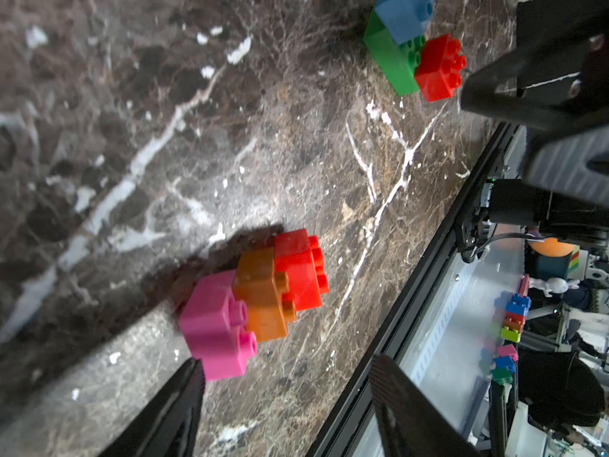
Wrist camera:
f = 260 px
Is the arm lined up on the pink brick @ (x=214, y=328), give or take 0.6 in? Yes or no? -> No
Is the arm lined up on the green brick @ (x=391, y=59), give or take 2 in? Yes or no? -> No
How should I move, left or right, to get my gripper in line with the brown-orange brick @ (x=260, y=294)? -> left
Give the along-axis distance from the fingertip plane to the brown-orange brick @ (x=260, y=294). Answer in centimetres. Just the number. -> 2.8
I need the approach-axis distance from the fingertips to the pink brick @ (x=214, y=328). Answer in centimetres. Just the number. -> 1.1
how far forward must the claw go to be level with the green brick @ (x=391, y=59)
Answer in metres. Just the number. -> 0.166
